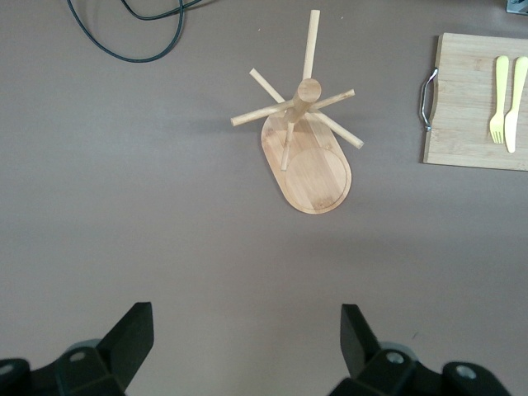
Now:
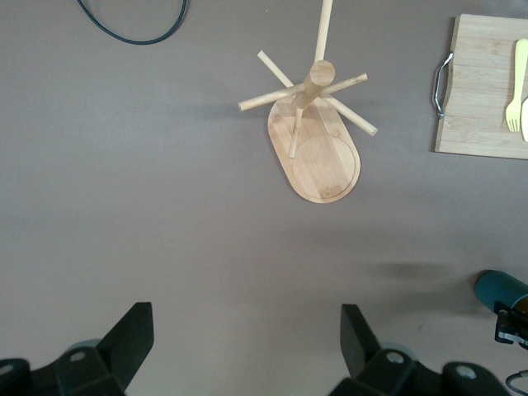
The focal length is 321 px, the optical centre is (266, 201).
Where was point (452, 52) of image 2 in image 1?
[437, 68]
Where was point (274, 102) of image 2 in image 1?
[266, 117]
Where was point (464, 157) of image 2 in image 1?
[452, 167]
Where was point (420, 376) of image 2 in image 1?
on the gripper
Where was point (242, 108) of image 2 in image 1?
[235, 123]
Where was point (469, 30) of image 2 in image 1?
[451, 47]
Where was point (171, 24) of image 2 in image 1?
[167, 43]
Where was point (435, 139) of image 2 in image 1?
[423, 150]
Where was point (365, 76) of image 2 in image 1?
[352, 92]
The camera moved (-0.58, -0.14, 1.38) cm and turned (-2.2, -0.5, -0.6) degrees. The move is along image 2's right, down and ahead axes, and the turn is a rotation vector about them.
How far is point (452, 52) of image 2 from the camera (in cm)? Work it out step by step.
In image 1: (437, 68)
Lens distortion: small
Corrected for the turn = (437, 68) rotated by (2.2, 0.5, 0.6) degrees = (445, 55)
Shift in x = 445 - 452 = -7 px, too small to triangulate
Depth by eye ≈ 56.7 cm
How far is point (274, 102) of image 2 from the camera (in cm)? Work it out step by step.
In image 1: (266, 117)
Lens distortion: small
Corrected for the turn = (266, 117) rotated by (2.2, 0.5, 0.6) degrees = (270, 104)
Shift in x = 270 - 274 = -4 px, too small to triangulate
Depth by eye ≈ 59.2 cm
